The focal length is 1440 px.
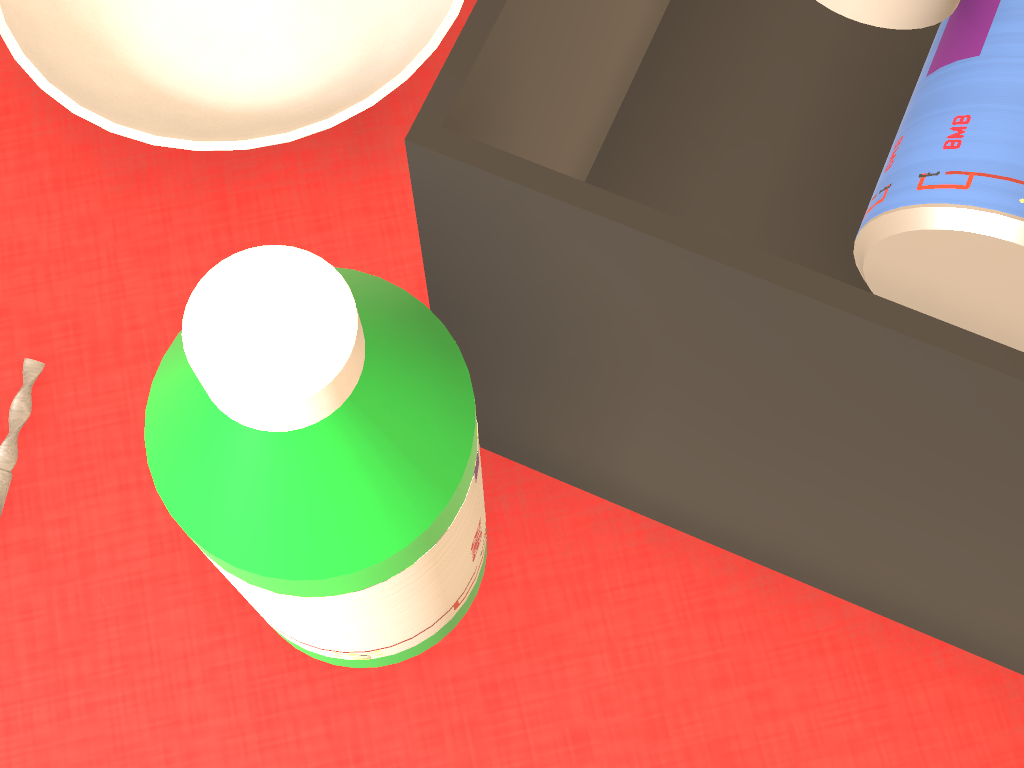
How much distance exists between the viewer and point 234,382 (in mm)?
241

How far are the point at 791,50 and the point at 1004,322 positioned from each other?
0.117 m

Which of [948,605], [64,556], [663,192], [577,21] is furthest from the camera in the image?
[663,192]

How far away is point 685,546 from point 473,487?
0.108m

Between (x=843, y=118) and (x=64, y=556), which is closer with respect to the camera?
(x=64, y=556)

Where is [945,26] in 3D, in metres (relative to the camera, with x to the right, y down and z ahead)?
(0.120, -0.099, 0.399)

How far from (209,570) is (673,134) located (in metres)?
0.190

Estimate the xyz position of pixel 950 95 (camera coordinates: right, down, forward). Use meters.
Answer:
(0.115, -0.075, 0.375)

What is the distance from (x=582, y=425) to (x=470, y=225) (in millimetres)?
94

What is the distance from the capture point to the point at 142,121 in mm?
423

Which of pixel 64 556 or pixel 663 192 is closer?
pixel 64 556

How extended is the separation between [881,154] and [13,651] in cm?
29.0

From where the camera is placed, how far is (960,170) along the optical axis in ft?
1.179

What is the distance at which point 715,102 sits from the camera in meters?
0.443

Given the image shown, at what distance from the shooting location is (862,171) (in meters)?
0.435

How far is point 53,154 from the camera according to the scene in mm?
442

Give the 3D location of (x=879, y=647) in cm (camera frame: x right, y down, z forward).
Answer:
(10.0, 7.2, 39.0)

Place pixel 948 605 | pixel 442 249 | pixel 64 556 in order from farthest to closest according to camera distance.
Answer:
pixel 64 556, pixel 948 605, pixel 442 249

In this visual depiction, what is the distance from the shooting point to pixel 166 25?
45.2 cm

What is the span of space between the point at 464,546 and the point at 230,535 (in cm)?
7.1

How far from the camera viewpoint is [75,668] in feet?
1.277

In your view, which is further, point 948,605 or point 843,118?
point 843,118

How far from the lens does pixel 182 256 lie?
0.430 m
